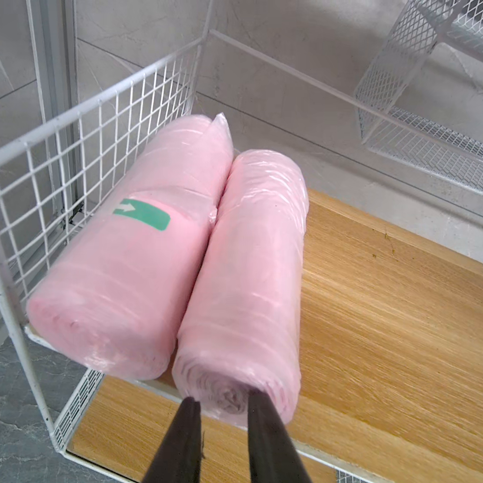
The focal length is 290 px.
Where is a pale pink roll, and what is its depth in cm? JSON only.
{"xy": [239, 328], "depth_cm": 9.0}
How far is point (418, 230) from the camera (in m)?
0.457
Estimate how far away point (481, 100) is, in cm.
33.3
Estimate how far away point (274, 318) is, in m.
0.097
